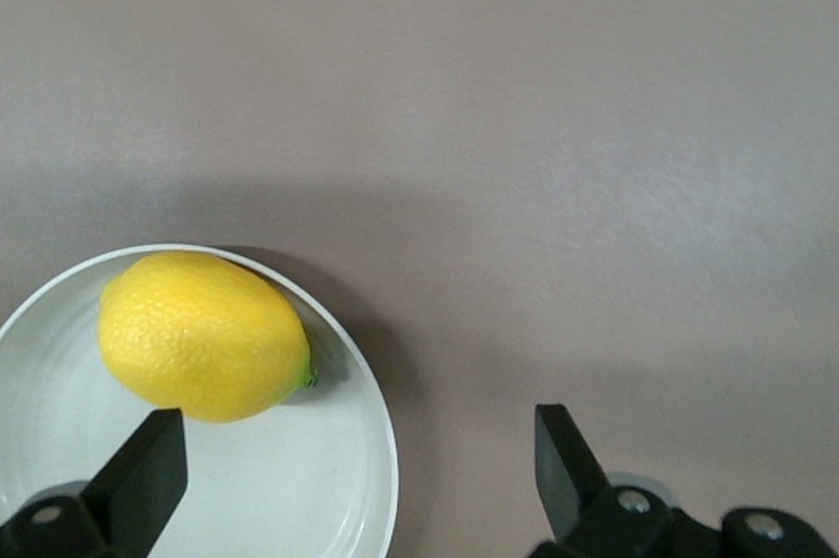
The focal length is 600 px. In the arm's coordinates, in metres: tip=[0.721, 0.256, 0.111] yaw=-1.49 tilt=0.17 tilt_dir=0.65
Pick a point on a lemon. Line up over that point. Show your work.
Lemon: pixel (201, 338)
Where the gripper would land: (398, 331)
Offset right in the picture: about -0.068 m
Offset up in the picture: about 0.011 m
Picture right, in the arm's axes = (cos(yaw), sin(yaw)) = (cos(-1.49), sin(-1.49)) = (0.081, -0.997)
Picture up, in the arm's axes = (-sin(yaw), cos(yaw)) = (0.997, 0.081)
Move = offset right * picture right + offset up * picture up = -0.068 * (0.081, -0.997) + 0.011 * (0.997, 0.081) = (0.005, 0.069) m
New position = tip + move = (0.721, 0.256) + (0.005, 0.069) = (0.726, 0.325) m
Distance to move = sqrt(0.005^2 + 0.069^2) = 0.069 m
Already lined up (within 0.02 m)? 0.069 >= 0.02, so no
